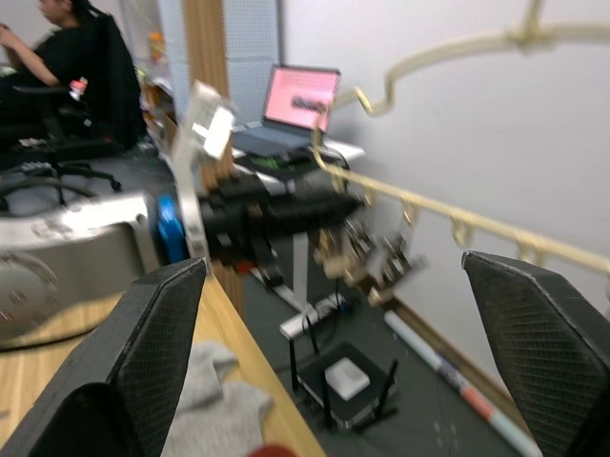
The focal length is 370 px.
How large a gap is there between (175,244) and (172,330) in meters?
0.14

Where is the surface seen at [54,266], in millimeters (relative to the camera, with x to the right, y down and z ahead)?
(-135, 21, 198)

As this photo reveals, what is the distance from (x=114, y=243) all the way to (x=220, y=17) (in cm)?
30.3

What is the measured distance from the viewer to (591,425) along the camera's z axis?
63 mm

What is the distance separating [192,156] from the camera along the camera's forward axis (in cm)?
20.8

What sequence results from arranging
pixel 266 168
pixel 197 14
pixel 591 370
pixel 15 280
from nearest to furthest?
1. pixel 591 370
2. pixel 15 280
3. pixel 197 14
4. pixel 266 168

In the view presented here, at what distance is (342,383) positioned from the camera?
42.90 inches

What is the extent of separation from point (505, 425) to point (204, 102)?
1167mm

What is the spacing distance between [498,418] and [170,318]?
47.52 inches

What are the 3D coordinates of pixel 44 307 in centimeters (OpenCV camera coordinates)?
(-14.3, 4.4, 20.1)

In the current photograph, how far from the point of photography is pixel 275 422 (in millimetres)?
360

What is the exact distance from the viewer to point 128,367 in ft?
0.20

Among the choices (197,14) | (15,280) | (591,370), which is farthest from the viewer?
(197,14)

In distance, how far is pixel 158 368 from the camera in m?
0.07

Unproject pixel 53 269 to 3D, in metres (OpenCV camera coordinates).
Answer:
(-0.136, 0.023, 0.198)

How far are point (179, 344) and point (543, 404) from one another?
77 millimetres

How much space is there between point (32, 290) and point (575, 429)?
23.2 cm

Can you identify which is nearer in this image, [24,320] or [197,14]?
[24,320]

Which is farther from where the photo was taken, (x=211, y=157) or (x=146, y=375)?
(x=211, y=157)

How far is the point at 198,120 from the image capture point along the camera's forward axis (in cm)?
20.6

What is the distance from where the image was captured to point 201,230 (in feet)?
0.70

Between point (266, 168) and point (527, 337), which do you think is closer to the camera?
point (527, 337)

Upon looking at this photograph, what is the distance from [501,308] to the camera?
0.09 meters
